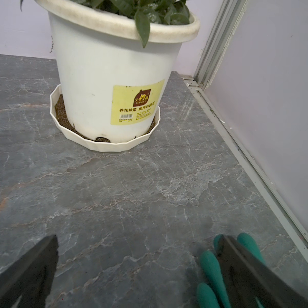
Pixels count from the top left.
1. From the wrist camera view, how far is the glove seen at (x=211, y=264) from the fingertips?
0.096 metres.
